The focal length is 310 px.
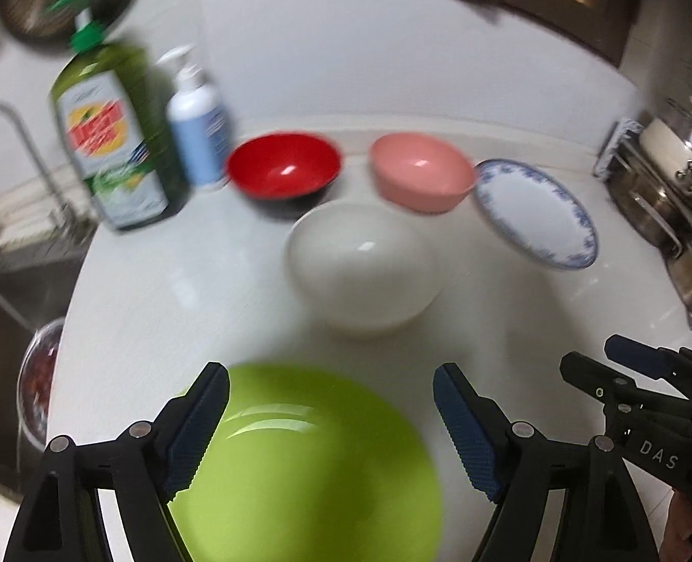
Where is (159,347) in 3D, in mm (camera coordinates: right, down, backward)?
(-155, 56, -224)

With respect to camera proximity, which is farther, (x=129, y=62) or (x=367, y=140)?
(x=367, y=140)

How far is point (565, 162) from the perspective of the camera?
1.445 ft

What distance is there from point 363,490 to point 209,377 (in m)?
0.15

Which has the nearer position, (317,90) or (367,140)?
(317,90)

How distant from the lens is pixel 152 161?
0.808 feet

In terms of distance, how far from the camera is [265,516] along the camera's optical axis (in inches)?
6.23

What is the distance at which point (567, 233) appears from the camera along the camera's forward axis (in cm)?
34.8

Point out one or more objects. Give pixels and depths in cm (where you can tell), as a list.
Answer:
- white bowl (361, 269): 28.2 cm
- lime green plate (304, 478): 17.7 cm
- white pump bottle (197, 116): 25.3 cm
- pink bowl (419, 172): 35.8 cm
- blue-rimmed white plate (537, 213): 36.0 cm
- faucet (33, 153)

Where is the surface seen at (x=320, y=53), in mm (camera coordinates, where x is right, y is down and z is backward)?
(-25, -254, -282)

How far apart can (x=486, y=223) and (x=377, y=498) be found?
0.30 metres

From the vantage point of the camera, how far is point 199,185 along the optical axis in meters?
0.32

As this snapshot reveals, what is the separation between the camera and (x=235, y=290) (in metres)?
0.26

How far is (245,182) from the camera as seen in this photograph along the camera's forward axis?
29.4 cm

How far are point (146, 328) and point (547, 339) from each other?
37.0 centimetres

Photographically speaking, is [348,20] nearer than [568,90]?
Yes

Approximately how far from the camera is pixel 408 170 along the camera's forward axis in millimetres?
357

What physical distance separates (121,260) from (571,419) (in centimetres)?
47.2
